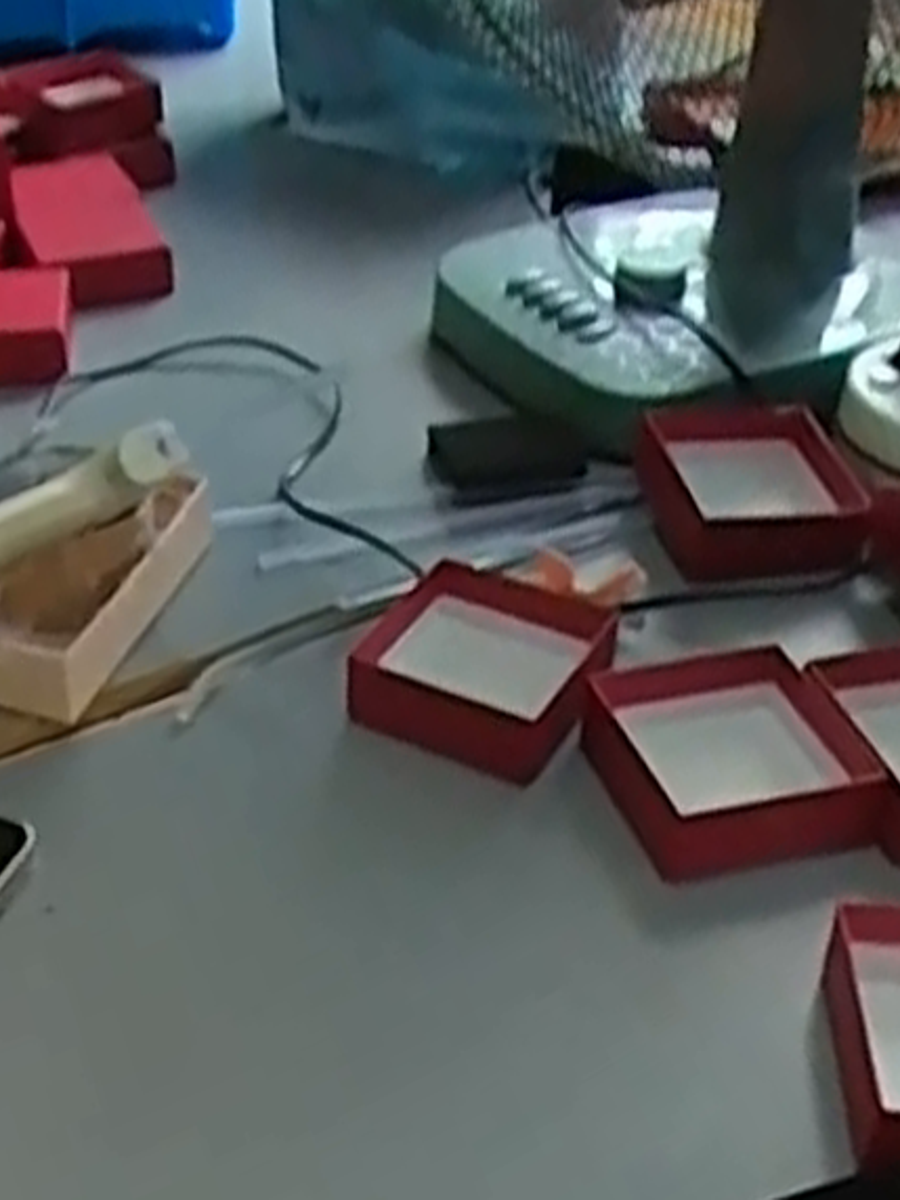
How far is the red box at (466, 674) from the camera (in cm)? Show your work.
Edges: (363, 636), (578, 718)
Real size: about 9.9 cm
Size in pixels = sqrt((578 - 363)^2 + (718 - 636)^2) = 230 px
Focal length: about 1590 px
Depth = focal length * real size / size in pixels = 1590 * 9.9 / 230 = 68.4 cm
